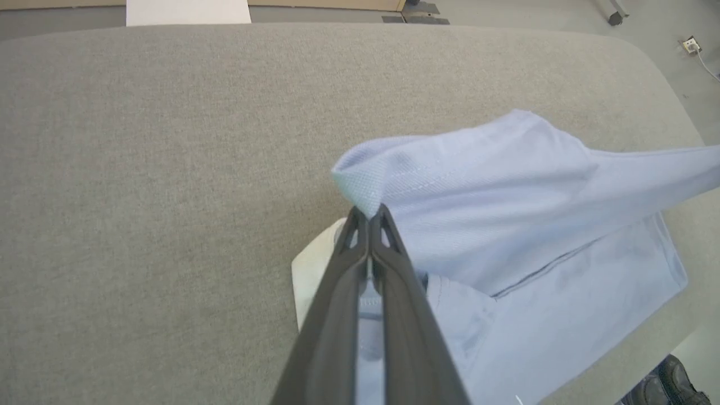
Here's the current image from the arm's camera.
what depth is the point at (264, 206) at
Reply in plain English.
The camera is separated from the point at (264, 206) by 22.0cm.
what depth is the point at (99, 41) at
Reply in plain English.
The camera is separated from the point at (99, 41) by 23.6cm.
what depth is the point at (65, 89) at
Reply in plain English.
The camera is separated from the point at (65, 89) by 21.4cm.
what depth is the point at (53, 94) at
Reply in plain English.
The camera is separated from the point at (53, 94) by 21.0cm.
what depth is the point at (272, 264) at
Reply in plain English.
The camera is separated from the point at (272, 264) by 20.9cm.
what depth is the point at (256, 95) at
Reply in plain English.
The camera is separated from the point at (256, 95) by 25.1cm.
